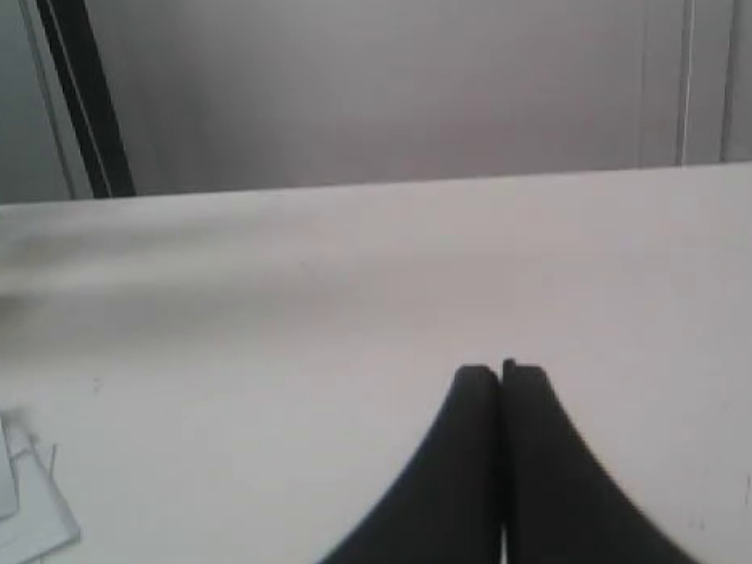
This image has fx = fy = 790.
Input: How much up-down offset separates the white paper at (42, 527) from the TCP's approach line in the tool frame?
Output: Seen from the wrist camera, the white paper at (42, 527) sits off the gripper axis vertically, at 201 millimetres down.
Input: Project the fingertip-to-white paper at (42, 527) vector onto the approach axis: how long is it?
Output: Along the gripper's pointing direction, the white paper at (42, 527) lies ahead of the fingertips by 201 millimetres.
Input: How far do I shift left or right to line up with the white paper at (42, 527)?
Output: Laterally, the white paper at (42, 527) lies away from the gripper tips by 213 millimetres left.
